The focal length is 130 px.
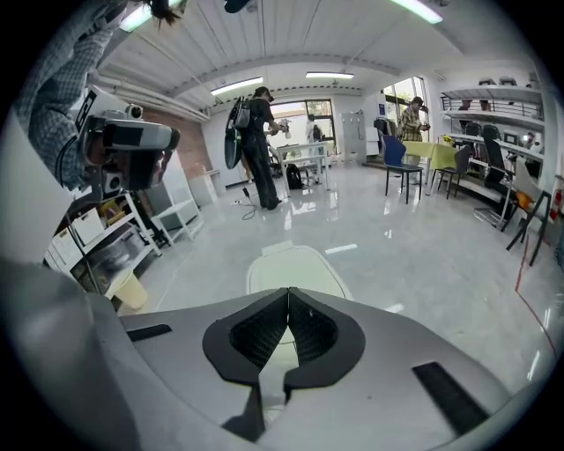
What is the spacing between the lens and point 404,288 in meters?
0.532

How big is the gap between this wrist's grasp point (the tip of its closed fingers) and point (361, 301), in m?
0.665

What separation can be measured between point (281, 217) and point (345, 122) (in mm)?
4098

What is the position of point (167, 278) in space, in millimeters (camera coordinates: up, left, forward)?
(-465, 1050, 897)

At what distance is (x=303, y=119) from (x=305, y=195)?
3.494 metres

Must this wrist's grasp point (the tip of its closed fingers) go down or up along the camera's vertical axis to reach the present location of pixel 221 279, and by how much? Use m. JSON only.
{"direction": "down", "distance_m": 0.323}

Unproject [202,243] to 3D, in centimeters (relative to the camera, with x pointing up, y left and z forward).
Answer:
(-19.5, 94.1, 132.9)

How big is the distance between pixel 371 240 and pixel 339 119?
4455 mm

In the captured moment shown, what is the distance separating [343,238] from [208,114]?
211.37 inches

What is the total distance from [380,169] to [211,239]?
13.983 feet

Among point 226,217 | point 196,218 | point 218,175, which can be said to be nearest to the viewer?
point 226,217

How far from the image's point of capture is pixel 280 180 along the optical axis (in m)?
3.680

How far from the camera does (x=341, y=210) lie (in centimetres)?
141.2

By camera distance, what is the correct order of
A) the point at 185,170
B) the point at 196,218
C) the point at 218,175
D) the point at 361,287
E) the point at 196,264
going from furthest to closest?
the point at 218,175 → the point at 185,170 → the point at 196,218 → the point at 196,264 → the point at 361,287

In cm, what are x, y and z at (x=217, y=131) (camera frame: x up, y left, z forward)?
(326.6, 241.6, 373.8)

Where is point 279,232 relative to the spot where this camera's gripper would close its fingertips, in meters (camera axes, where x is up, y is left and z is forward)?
(-0.005, 0.063, 1.156)

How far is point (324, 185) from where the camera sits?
95.07 inches

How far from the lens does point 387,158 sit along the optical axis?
134.6 centimetres

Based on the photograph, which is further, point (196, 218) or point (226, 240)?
point (196, 218)

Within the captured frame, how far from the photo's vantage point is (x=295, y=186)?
2.528m

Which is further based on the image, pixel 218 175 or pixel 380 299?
pixel 218 175

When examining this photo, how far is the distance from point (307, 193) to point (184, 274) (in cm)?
196.3

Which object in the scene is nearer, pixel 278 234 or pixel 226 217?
pixel 278 234

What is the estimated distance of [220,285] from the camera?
0.794 meters

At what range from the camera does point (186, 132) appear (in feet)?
9.104

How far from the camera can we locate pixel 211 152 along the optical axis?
13.146ft

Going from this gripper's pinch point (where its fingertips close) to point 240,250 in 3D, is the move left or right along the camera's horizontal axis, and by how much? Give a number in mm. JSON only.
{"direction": "left", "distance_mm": 398}
